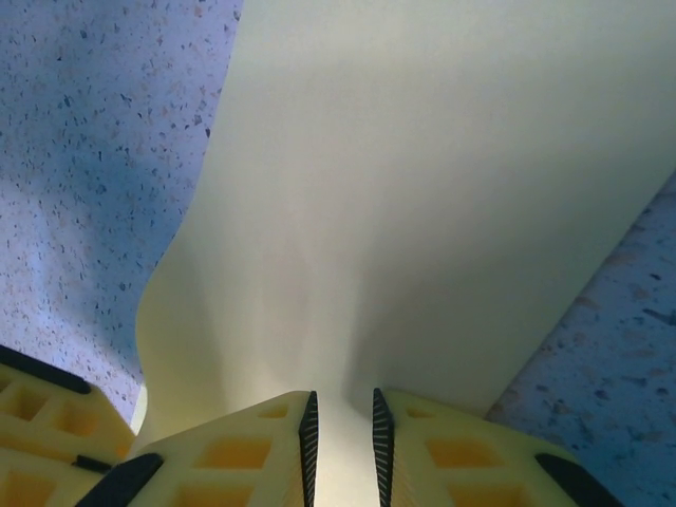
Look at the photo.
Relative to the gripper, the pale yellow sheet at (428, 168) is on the right.
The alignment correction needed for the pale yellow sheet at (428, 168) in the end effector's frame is 1.6 centimetres right and 5.2 centimetres up.
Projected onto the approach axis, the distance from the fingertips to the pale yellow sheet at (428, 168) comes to 1.4 centimetres.
